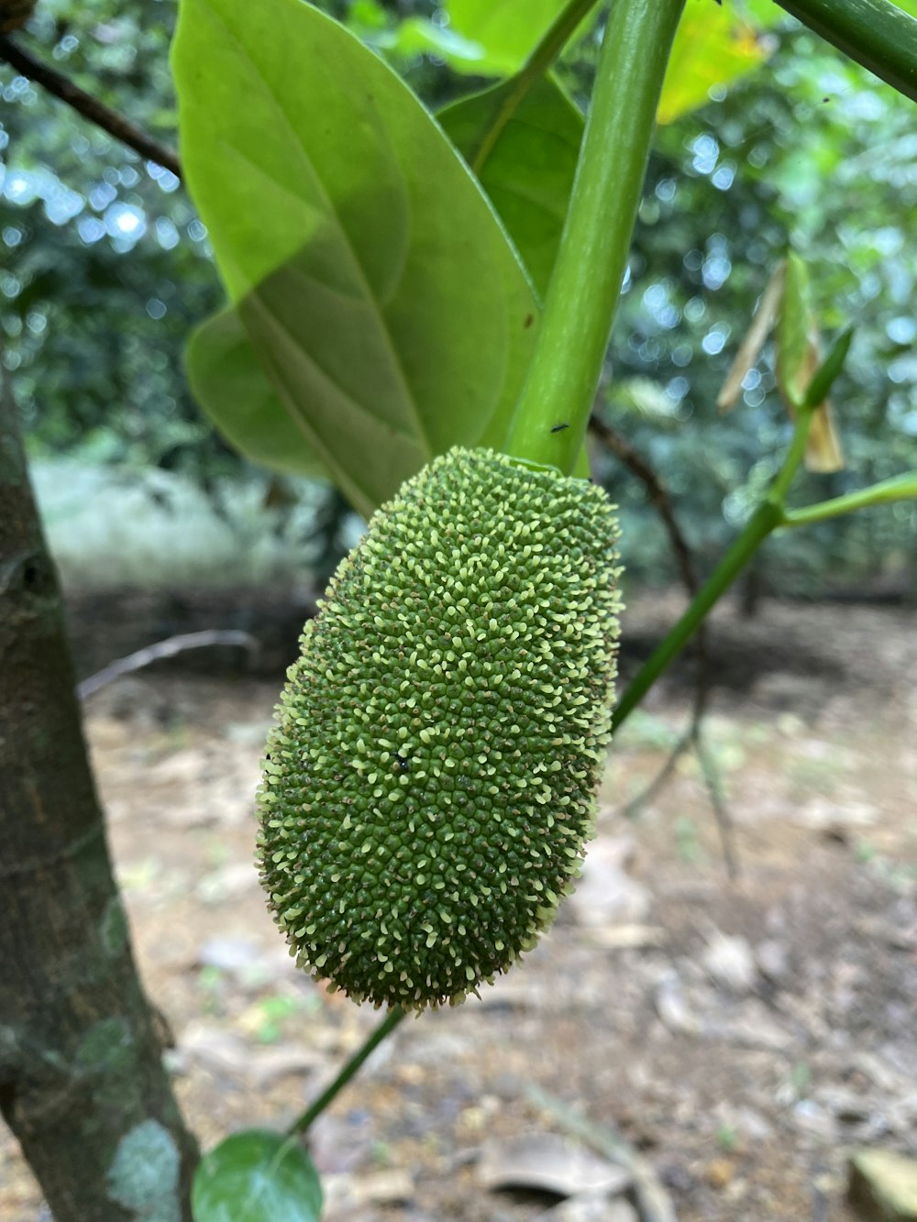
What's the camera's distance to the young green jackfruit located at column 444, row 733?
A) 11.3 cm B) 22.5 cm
B
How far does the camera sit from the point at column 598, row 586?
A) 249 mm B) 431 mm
A
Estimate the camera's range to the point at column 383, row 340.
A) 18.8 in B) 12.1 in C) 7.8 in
B
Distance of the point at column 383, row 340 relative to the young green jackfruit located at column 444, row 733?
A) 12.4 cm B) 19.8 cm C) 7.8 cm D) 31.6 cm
A
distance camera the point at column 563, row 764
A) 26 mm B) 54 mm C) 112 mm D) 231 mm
D
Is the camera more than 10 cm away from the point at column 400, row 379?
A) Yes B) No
A
